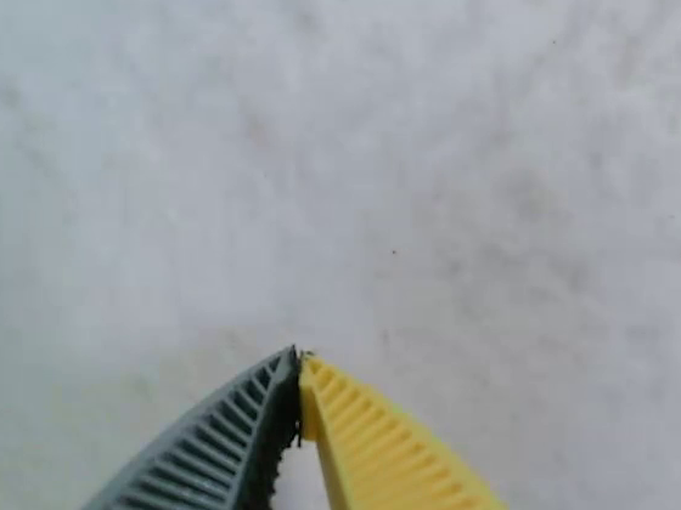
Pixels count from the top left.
- Camera distance of point 89,370 in inches?
- 5.6 inches.
- Does the camera see point 285,364 at a greater distance than point 609,10? True or false?
- False.
- If I'm looking through this camera, how far away is point 484,434 in inches?
- 5.3 inches.
- Distance of point 215,322 from the lens in inches?
- 5.7 inches.
- Point 491,396 is less than 2.5 inches from camera, true? True or false?
- False.
- Distance, point 285,364 to point 491,396 in inches?
- 2.1 inches.
